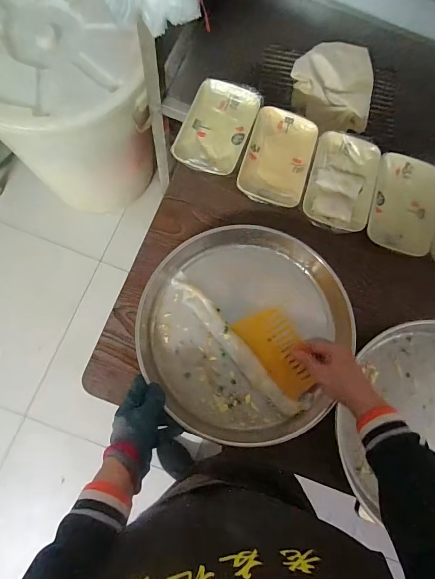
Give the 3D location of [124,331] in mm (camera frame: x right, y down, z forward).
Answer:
(-157, 72, 595)

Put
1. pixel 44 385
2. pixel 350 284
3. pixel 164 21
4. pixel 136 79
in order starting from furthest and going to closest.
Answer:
pixel 44 385, pixel 136 79, pixel 350 284, pixel 164 21

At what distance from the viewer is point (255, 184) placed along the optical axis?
0.645 meters

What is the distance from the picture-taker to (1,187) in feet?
4.276

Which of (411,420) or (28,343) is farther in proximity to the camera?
(28,343)

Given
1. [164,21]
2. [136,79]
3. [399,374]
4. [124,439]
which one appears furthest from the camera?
[136,79]

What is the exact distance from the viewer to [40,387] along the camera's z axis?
4.120ft

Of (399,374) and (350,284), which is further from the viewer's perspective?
(350,284)

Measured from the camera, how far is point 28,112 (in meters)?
0.797

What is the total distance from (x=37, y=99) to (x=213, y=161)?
18.40 inches

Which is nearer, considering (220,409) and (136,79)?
(220,409)

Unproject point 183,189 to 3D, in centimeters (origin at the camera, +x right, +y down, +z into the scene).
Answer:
(-6.1, -18.2, 63.3)

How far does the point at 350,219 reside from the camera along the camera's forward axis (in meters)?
0.661

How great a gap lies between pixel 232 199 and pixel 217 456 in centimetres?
43.9

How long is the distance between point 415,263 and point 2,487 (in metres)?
1.408

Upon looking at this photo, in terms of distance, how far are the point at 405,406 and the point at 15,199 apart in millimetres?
1443

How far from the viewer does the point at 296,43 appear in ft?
3.440

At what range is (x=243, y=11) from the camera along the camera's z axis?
100.9 cm

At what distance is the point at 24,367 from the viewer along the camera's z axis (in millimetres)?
1296

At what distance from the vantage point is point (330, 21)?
0.995 meters

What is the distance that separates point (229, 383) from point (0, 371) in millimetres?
1108

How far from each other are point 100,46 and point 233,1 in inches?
16.69

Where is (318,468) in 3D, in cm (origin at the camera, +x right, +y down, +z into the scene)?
(15.4, 27.2, 53.2)
